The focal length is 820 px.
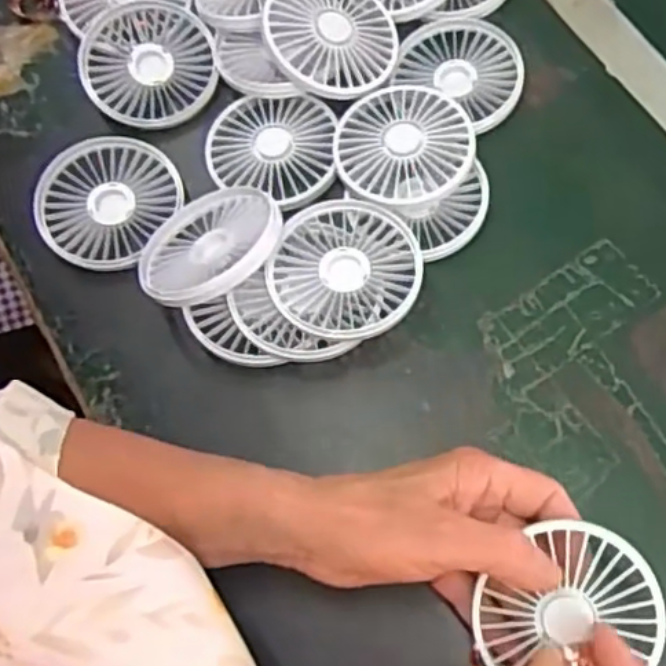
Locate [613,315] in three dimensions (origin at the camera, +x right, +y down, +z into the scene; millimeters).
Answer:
(168, -10, 471)

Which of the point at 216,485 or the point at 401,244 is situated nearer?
the point at 216,485

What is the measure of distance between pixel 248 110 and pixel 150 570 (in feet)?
1.12

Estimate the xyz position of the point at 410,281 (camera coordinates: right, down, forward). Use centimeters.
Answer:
(4.6, -3.0, 47.2)

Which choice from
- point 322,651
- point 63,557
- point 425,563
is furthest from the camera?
point 322,651

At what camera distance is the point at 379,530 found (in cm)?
35.2

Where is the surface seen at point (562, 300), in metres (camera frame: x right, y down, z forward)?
(0.139, -0.020, 0.480)

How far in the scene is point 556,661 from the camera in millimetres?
322

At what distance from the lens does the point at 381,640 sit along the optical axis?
455 mm

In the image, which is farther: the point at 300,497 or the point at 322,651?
the point at 322,651

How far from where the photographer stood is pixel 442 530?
349 mm

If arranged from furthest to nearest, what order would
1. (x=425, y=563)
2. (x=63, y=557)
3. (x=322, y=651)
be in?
(x=322, y=651) > (x=425, y=563) > (x=63, y=557)

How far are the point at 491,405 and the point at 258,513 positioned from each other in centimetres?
16.2

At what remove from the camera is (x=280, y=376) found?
49.5cm

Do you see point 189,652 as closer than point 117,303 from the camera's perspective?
Yes

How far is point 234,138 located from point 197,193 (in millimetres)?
48

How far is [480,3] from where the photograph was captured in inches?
21.39

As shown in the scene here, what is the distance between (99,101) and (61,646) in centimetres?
38.5

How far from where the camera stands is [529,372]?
0.47 meters

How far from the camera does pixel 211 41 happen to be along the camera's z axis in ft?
1.86

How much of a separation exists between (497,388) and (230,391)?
0.519 ft

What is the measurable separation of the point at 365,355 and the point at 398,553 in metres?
0.16

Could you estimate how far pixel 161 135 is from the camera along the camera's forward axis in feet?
1.81
